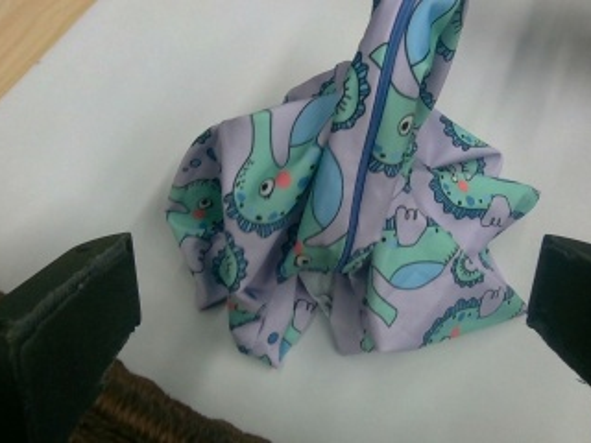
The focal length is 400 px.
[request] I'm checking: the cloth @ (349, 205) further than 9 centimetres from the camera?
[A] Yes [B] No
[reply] [A] Yes
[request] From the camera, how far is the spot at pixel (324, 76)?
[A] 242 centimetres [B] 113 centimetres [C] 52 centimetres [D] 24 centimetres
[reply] [D] 24 centimetres
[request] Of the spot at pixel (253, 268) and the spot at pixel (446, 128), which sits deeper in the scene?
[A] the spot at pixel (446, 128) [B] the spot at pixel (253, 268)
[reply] [A] the spot at pixel (446, 128)
